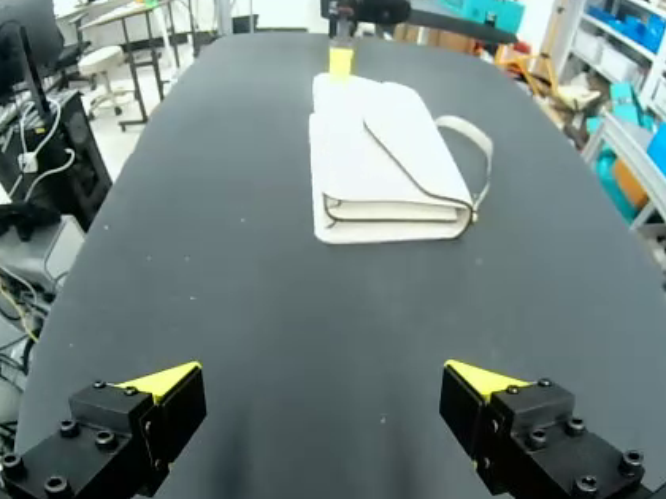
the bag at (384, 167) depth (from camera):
26.8 cm
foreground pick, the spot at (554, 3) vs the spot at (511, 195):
the spot at (511, 195)
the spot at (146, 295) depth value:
23.7 cm
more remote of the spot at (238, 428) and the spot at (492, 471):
the spot at (238, 428)
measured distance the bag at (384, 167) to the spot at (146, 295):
22.0 cm
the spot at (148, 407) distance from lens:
7.3 cm
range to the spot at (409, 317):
24.8 cm
